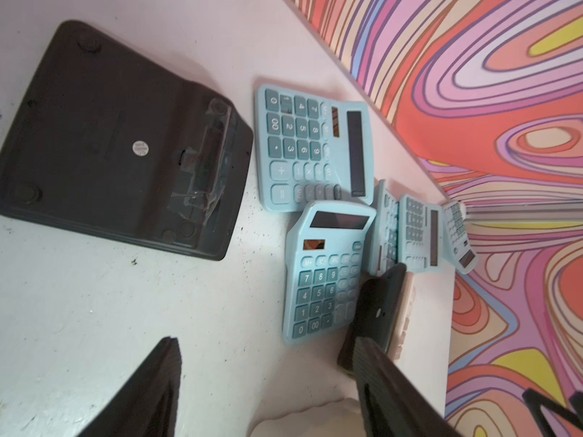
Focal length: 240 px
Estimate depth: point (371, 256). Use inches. 12.4
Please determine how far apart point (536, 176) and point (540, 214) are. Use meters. 0.146
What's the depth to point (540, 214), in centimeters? 61.0
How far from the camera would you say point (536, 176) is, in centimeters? 52.3
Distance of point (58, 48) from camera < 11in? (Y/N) Y.
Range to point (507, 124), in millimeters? 421
